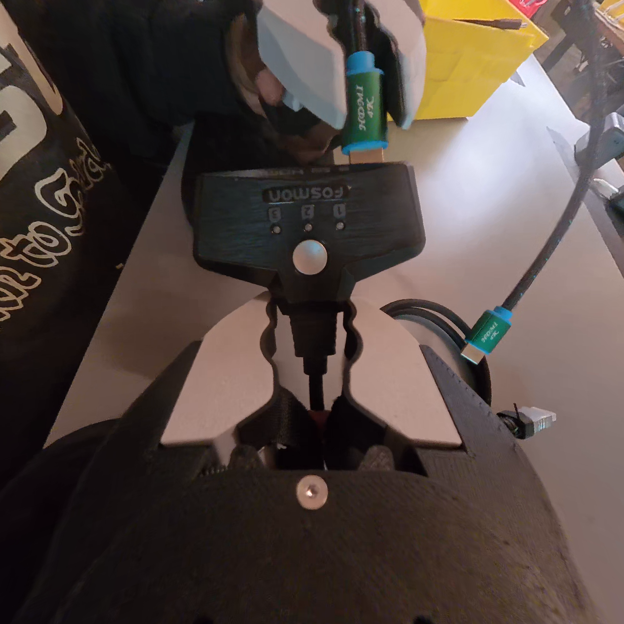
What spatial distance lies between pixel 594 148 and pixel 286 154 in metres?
0.22

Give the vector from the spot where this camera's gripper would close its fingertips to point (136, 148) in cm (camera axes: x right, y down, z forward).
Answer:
(-16.2, -14.4, 9.9)

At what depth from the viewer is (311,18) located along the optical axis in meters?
0.10

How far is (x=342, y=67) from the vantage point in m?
0.09

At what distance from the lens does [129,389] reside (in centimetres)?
14.5

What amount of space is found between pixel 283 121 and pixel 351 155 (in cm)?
5.9

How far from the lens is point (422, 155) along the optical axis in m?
0.33

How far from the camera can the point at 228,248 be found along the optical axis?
11.0cm

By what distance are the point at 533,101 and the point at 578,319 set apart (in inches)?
21.58

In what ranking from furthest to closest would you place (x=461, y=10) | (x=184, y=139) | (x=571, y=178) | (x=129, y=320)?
(x=571, y=178) → (x=461, y=10) → (x=184, y=139) → (x=129, y=320)

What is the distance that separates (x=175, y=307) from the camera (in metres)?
0.17

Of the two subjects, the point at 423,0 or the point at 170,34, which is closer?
the point at 170,34

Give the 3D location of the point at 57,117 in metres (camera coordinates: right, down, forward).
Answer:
(-0.174, -0.133, 0.179)

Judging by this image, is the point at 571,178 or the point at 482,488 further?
the point at 571,178

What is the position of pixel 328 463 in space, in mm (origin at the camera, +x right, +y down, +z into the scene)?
(10, 88, 152)

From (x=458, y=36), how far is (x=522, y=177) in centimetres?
22.2

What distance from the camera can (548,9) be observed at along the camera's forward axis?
9.740ft

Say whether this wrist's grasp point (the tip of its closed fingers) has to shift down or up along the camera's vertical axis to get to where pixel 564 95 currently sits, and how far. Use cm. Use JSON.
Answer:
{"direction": "up", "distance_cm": 169.0}

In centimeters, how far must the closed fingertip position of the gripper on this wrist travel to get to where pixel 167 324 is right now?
9.4

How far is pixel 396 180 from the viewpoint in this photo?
0.11m

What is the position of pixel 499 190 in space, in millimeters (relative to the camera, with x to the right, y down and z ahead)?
(254, -164, 355)

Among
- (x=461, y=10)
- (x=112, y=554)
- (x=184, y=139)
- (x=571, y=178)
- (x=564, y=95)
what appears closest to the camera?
(x=112, y=554)

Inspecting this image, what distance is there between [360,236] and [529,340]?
246mm

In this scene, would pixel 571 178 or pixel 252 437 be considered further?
pixel 571 178

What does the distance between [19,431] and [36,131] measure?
185mm

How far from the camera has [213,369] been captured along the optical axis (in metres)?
0.08

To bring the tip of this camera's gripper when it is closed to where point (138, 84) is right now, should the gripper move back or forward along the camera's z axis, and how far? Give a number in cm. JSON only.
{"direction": "forward", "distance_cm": 7.1}
